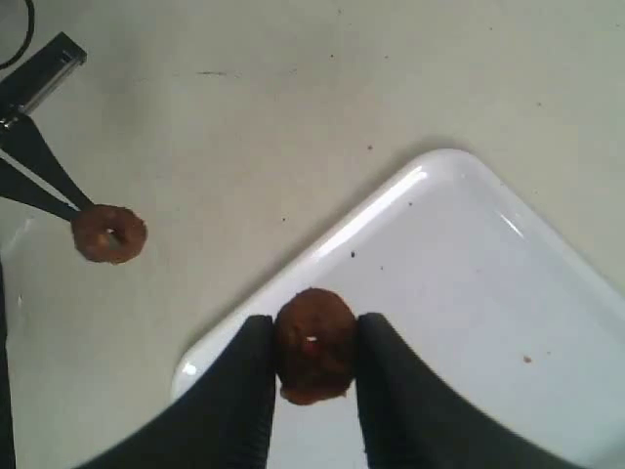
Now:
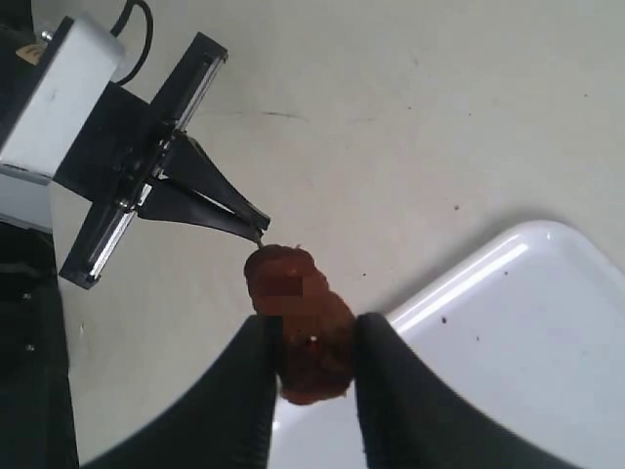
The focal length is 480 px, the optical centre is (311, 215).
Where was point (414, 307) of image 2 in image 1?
[326, 243]
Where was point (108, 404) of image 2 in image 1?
[43, 368]
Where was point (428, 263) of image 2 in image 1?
[342, 202]
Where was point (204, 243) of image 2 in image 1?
[137, 204]
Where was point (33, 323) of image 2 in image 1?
out of view
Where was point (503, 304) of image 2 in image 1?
[407, 233]
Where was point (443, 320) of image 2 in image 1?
[352, 255]
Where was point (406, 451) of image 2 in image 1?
on the gripper
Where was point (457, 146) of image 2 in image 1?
[373, 87]
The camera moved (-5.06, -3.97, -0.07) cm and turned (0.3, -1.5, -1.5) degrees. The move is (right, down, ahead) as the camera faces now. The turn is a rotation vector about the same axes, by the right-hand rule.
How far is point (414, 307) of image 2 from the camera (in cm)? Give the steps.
In image 1: (326, 243)
Lens distortion: small
Corrected for the turn = (326, 243) rotated by (-0.3, 1.5, 1.5) degrees = (338, 246)
Parallax in x = 338 − 414 = -76 px
Pixels from centre = 338 − 311 = 27 px
Depth = (focal length × move right − pixels from centre × move ahead) ÷ parallax = (480 × (-5.06) − 27 × (-0.07)) ÷ (-76) = (-2428.8 − (-1.89)) ÷ (-76) = -2426.91 ÷ (-76) = 31.9 cm
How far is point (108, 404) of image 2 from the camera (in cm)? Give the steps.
In image 1: (43, 368)
Lens distortion: small
Corrected for the turn = (43, 368) rotated by (-0.3, 1.5, 1.5) degrees = (55, 362)
Parallax in x = 55 − 108 = -53 px
Pixels from centre = 55 − 311 = -256 px
Depth = (focal length × move right − pixels from centre × move ahead) ÷ parallax = (480 × (-5.06) − (-256) × (-0.07)) ÷ (-53) = (-2428.8 − 17.92) ÷ (-53) = -2446.72 ÷ (-53) = 46.2 cm
